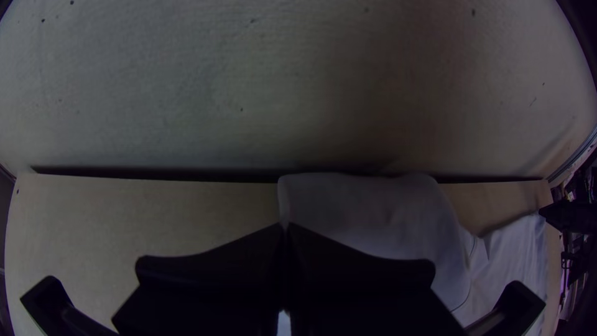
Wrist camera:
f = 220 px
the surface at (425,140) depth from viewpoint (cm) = 14.4
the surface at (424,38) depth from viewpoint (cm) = 7.2
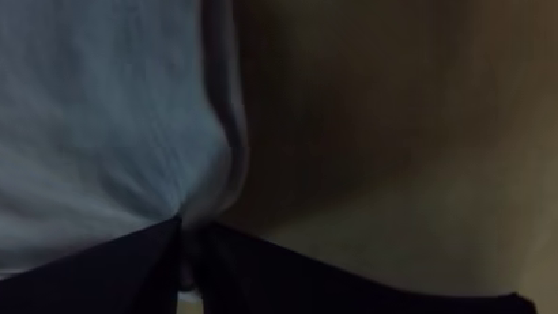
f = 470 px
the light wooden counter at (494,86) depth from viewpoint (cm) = 10.4
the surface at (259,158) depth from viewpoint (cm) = 10.7
